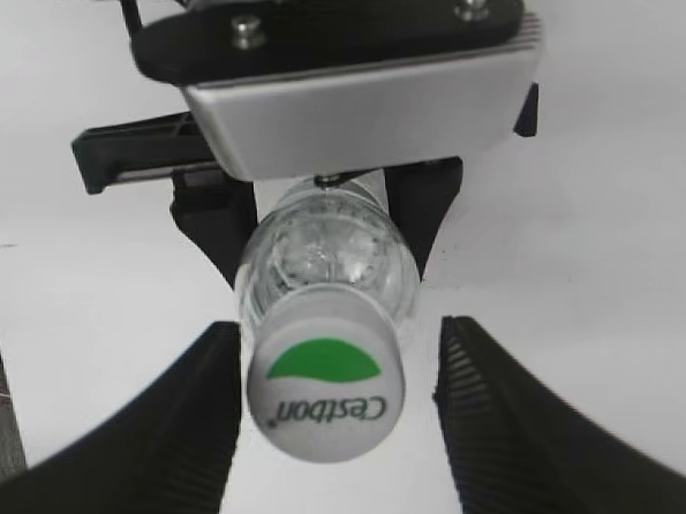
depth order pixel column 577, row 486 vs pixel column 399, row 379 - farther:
pixel column 399, row 379
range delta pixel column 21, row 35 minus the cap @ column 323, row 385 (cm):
15
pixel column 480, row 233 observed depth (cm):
28
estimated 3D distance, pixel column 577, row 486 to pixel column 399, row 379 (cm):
5
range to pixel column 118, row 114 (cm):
26
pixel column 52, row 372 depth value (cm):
30
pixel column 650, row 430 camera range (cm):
29
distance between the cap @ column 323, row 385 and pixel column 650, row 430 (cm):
25
